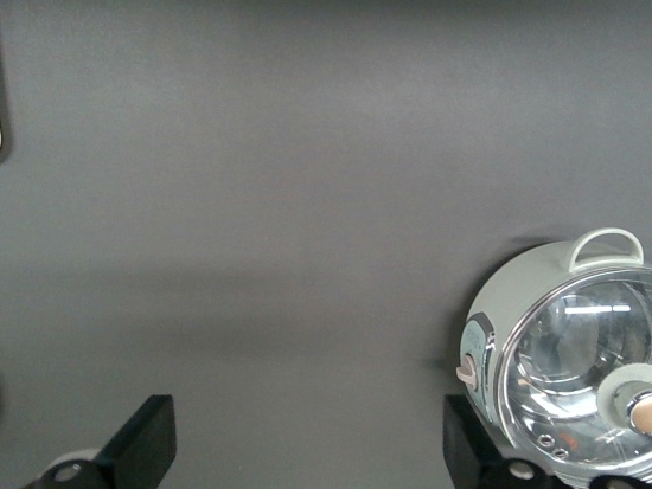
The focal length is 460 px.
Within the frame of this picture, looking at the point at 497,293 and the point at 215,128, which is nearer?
the point at 497,293

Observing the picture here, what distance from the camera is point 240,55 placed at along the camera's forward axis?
0.523 metres

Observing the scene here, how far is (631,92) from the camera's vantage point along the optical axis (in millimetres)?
520

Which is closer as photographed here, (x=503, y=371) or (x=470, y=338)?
(x=503, y=371)

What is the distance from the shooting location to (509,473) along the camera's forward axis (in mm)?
103

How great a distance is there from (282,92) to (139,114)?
0.560 ft

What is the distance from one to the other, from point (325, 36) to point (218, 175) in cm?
20.2

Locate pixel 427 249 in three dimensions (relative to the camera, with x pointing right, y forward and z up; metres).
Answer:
(0.124, 0.562, -0.006)

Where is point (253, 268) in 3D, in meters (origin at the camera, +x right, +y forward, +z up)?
(-0.090, 0.572, -0.030)

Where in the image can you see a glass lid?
(588, 372)

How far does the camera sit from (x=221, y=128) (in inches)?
21.22

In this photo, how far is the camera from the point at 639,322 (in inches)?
20.08

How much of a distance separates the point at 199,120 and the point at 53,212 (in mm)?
217

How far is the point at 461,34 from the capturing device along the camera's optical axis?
51.2cm

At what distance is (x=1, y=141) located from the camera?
0.548 metres

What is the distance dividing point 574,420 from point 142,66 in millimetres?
619

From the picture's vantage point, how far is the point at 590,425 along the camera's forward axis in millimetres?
468
